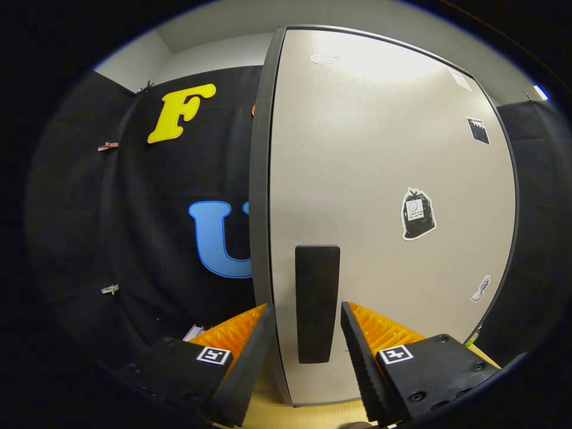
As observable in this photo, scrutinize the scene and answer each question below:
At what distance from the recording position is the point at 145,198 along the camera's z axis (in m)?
0.616

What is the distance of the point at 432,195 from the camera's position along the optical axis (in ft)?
0.465

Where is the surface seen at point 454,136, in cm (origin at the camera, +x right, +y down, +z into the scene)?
(17.7, -10.2, 13.5)

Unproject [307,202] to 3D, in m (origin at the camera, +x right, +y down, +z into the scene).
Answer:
(0.017, -0.011, 0.151)

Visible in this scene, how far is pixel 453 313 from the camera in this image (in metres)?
0.148

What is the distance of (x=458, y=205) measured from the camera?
14.0cm

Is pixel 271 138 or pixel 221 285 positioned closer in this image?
pixel 271 138

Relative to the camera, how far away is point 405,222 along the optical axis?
0.145m

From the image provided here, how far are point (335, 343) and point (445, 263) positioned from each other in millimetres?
152

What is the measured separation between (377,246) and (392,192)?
55 mm

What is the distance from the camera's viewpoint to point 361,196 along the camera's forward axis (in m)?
0.147

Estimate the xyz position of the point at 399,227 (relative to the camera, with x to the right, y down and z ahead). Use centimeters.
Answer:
(9.6, 1.2, 14.6)

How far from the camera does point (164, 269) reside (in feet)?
2.061

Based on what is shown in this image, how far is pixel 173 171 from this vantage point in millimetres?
619

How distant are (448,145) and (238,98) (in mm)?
724

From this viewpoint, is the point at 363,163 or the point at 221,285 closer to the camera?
the point at 363,163

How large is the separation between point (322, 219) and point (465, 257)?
0.174 m

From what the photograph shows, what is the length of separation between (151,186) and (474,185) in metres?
0.875

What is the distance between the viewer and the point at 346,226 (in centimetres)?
14.9

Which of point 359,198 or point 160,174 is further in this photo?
point 160,174

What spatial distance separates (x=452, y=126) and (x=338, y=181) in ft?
0.539
